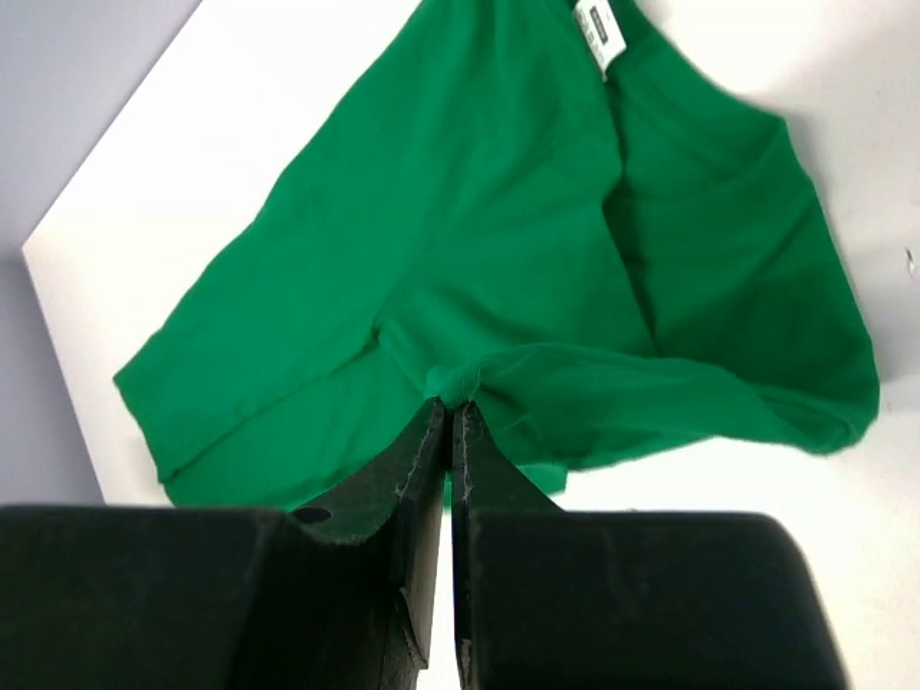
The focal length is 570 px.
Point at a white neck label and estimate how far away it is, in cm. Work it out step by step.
Location: (601, 32)
Opposite edges: (587, 42), (619, 28)
Span in pixels = sqrt((619 - 587)^2 + (42 - 28)^2) = 35 px
True span ≈ 1.5 cm
Distance from the camera = focal length * true span / span in pixels = 570 * 1.5 / 35 = 24.4 cm
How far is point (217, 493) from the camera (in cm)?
52.2
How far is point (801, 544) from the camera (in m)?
0.24
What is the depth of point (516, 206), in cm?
28.2
